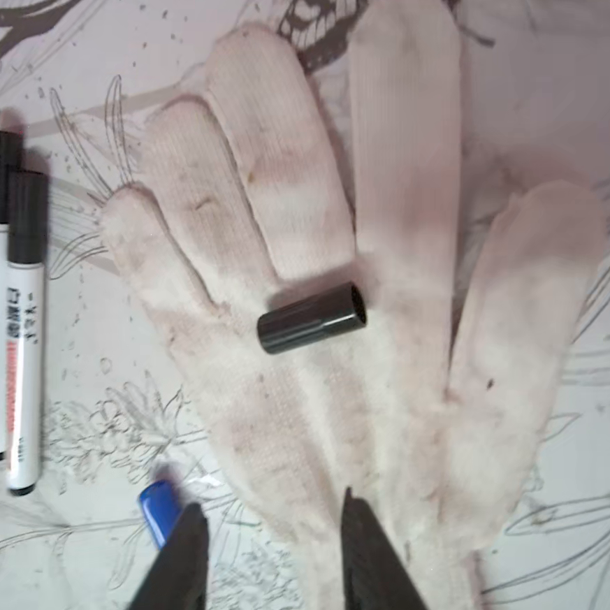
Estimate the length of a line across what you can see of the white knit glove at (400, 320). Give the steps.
Actual size ≈ 16.9 cm
Opposite edges: (249, 25), (504, 522)
Size in the image = √((504 - 249)² + (522 - 25)²) = 559 px
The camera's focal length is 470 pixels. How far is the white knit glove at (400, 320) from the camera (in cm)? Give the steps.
Distance from the camera = focal length · actual size / size in the image = 470 · 16.9 / 559 = 14.2 cm
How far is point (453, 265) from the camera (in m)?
0.14
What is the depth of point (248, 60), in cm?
15.4
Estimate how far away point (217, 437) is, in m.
0.18
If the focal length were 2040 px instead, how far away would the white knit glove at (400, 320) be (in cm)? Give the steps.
Distance from the camera = focal length · actual size / size in the image = 2040 · 16.9 / 559 = 61.7 cm
